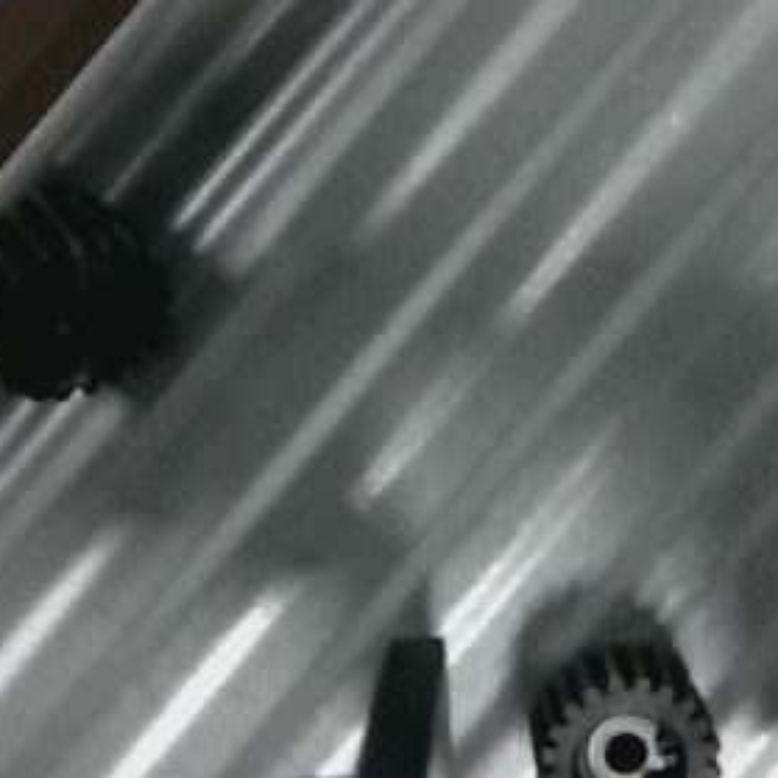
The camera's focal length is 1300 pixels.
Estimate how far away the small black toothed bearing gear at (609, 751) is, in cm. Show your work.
Actual size ≈ 2.2 cm
Opposite edges: (538, 775), (710, 718)
Size in pixels = √((710 - 538)² + (775 - 718)²) = 181 px
Depth = focal length · actual size / size in pixels = 1300 · 2.2 / 181 = 15.8 cm
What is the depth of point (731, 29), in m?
0.160
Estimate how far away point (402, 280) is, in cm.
16.0
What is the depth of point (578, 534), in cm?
16.2
